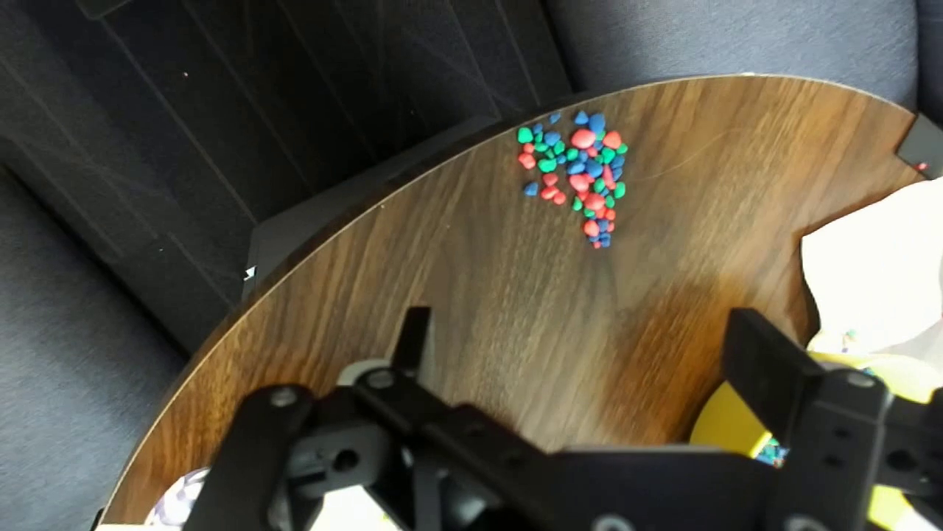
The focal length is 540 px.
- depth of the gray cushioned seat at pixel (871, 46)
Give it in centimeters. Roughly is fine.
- 108cm.
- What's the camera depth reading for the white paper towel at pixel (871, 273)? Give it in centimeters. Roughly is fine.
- 36cm.
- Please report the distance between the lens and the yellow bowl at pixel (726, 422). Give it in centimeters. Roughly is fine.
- 32cm.
